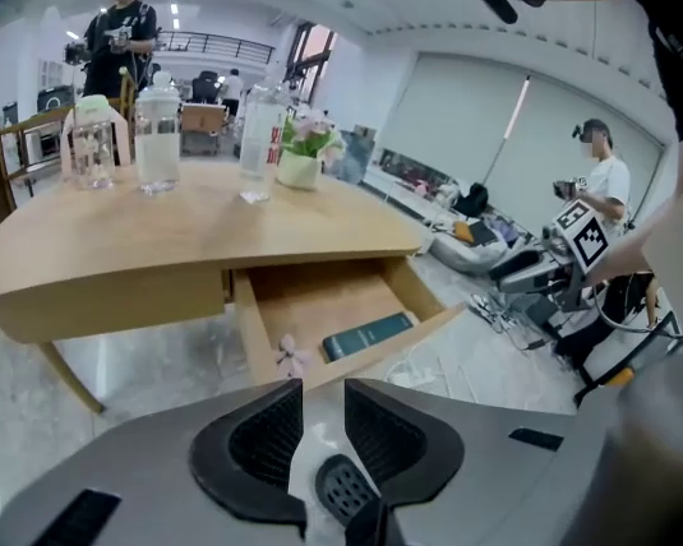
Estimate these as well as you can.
Operator: Given the point at (254,350) and the point at (294,222), return the one farther from the camera. Reply in plain English.
Robot: Given the point at (254,350) and the point at (294,222), the farther one from the lens is the point at (294,222).
Operator: How far is the point at (382,109) from me, looking through this camera? Reply in plain English.
Robot: The point at (382,109) appears at a camera distance of 267.2 centimetres.
Operator: How much extra depth does the point at (415,276) have over the point at (291,328)? Reply in plain English.
Robot: The point at (415,276) is more remote from the camera than the point at (291,328) by 12.7 centimetres.
Operator: How far are the point at (254,350) and the point at (411,116) from each other? Reply in plain English.
Robot: The distance separating the point at (254,350) and the point at (411,116) is roughly 361.5 centimetres.
Operator: From where the camera stands, is the point at (305,202) or the point at (411,116) closer? Reply in plain English.
Robot: Between the point at (305,202) and the point at (411,116), the one more in the foreground is the point at (305,202).
Operator: Let me check the distance from the point at (294,222) to the point at (291,328). Reply in plain English.
Robot: The actual distance between the point at (294,222) and the point at (291,328) is close to 16.1 centimetres.
Operator: Checking: how far is the point at (382,109) from the point at (415,276)? Reply in plain English.
Robot: The straight-line distance between the point at (382,109) and the point at (415,276) is 357.9 centimetres.
